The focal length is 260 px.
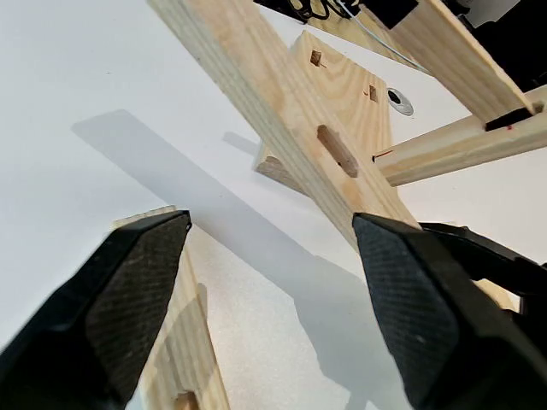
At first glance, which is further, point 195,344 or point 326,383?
point 326,383

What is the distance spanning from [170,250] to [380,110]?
31.8 centimetres

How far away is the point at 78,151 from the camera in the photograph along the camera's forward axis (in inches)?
6.60

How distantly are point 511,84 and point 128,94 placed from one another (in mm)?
246

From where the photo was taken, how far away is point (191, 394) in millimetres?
118

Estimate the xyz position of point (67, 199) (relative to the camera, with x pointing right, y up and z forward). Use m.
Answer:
(-0.120, 0.008, 0.153)

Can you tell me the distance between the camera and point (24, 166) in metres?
0.15

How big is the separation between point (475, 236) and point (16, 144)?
0.28 meters

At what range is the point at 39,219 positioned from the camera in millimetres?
142

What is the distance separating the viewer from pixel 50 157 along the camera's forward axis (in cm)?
15.9

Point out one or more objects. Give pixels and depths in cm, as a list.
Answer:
- loose leg (176, 367): 12.0 cm

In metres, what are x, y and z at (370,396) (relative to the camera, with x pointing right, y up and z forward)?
(0.066, -0.124, 0.175)

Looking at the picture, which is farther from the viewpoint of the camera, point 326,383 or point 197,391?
point 326,383

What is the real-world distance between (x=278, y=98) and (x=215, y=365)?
0.13 meters

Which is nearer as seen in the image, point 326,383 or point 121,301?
point 121,301

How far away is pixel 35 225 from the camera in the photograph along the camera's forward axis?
5.51 inches

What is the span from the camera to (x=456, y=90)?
0.14m

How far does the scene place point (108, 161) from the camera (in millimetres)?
173
